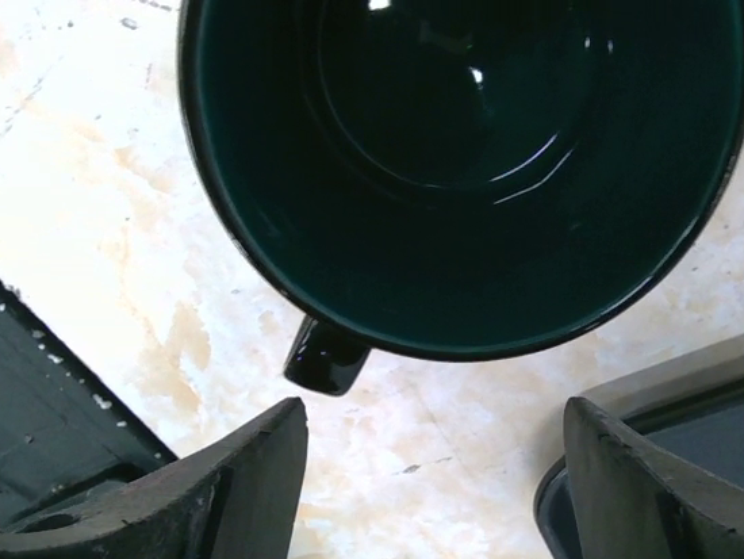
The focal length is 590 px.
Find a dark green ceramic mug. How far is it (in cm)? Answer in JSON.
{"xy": [464, 154], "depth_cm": 17.7}
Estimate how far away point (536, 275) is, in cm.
13.5
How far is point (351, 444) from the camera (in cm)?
24.7
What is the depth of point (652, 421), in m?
0.23
